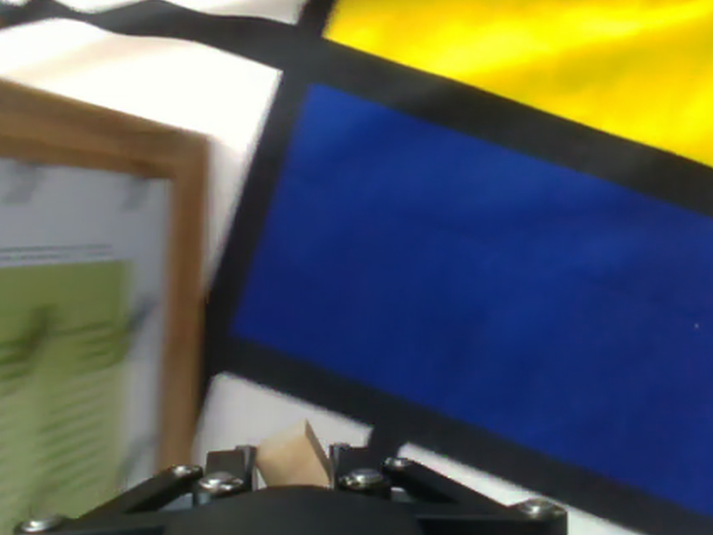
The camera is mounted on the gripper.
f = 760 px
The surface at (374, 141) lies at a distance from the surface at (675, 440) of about 9.2 inches.
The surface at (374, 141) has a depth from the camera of 16.9 inches.
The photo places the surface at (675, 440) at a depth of 17.2 inches.
